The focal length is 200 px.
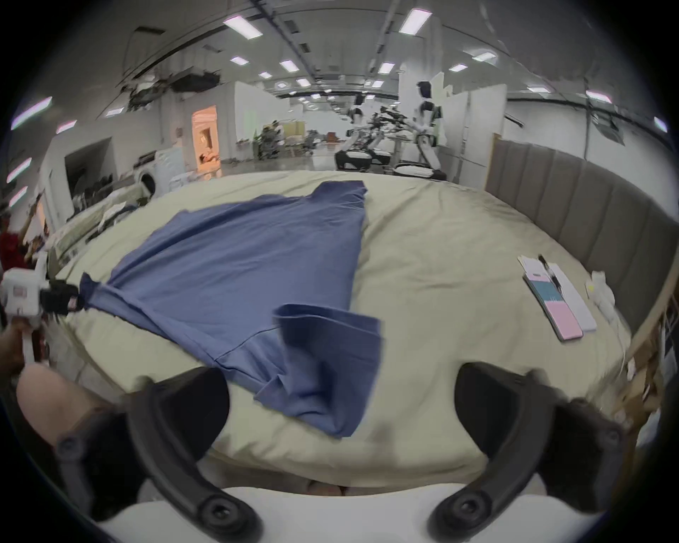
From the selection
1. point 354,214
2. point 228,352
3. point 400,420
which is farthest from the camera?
point 354,214

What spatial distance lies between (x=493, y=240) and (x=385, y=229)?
0.840 ft

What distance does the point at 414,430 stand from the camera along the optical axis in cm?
11.3

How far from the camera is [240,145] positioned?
224.58 inches

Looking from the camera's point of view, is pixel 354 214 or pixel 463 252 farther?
pixel 354 214

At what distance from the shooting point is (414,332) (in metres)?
0.186

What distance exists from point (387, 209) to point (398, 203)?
2.71 inches

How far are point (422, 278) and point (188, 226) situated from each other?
1.534ft

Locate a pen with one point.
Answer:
[550, 271]

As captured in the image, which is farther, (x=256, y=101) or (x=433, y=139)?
(x=256, y=101)

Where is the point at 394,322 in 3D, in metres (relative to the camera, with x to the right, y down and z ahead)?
(0.056, 0.052, 0.196)

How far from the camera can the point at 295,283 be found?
241 mm

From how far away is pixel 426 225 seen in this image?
38.8 cm

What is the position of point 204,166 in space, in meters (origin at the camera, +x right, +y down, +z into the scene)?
(-5.154, -4.024, 5.877)

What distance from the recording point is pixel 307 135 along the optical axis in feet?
20.994

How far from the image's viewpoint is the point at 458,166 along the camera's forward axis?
8.895 ft

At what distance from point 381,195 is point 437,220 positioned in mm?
189

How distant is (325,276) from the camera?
24.9 cm
